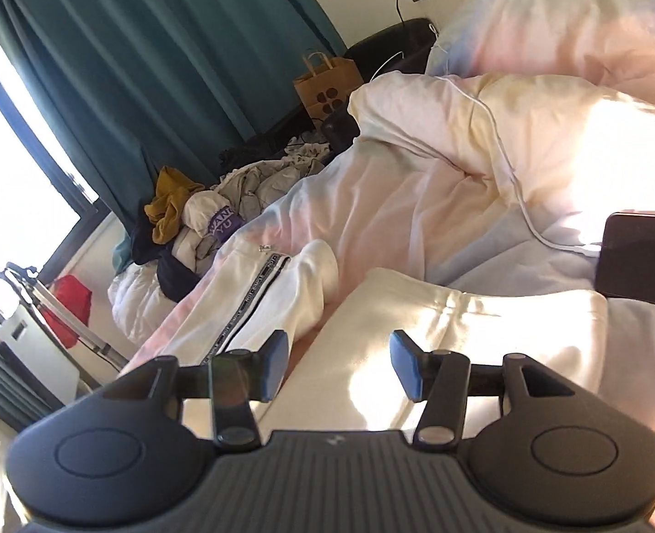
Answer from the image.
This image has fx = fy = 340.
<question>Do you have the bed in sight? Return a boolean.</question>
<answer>true</answer>
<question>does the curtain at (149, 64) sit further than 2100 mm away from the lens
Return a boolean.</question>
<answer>false</answer>
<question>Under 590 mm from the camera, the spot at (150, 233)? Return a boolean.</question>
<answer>false</answer>
